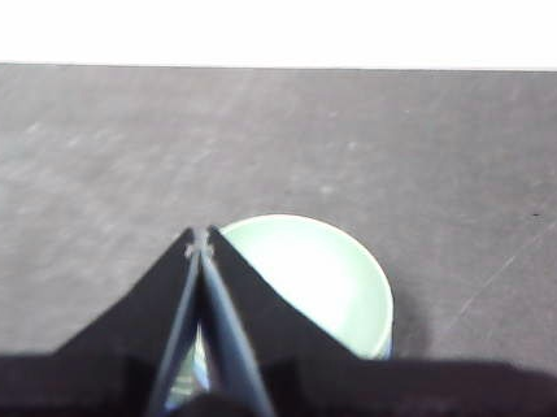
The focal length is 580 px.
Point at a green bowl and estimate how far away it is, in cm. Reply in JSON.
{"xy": [318, 268], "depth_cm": 43.2}
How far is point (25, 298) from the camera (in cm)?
52.2
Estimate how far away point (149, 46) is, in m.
0.876
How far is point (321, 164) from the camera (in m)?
0.626
